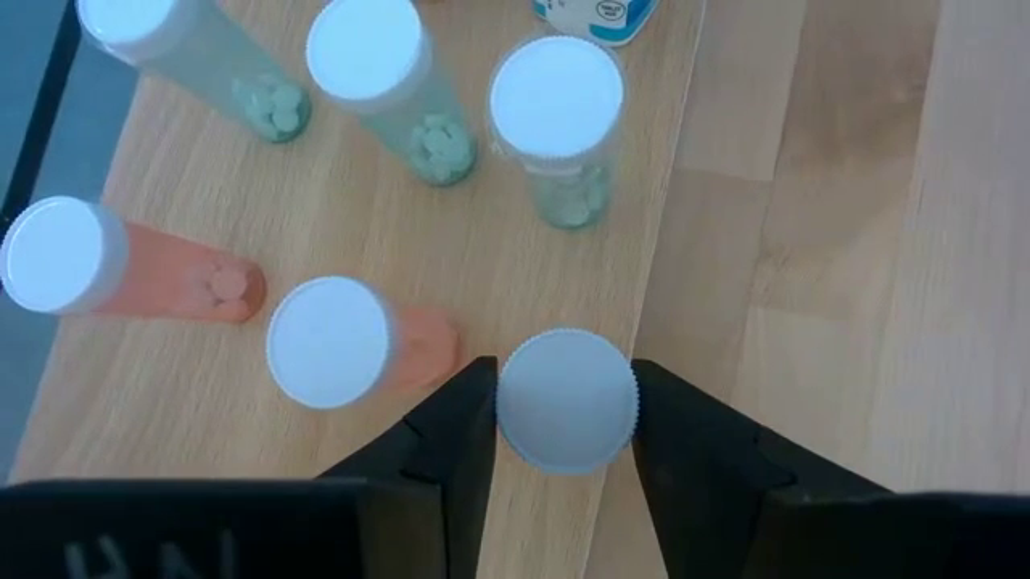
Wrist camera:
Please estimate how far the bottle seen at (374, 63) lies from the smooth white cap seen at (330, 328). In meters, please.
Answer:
0.056 m
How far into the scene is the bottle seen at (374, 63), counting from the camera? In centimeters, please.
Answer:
10.8 cm
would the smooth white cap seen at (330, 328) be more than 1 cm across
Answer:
Yep
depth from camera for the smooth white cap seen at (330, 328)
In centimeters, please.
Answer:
10.2 cm
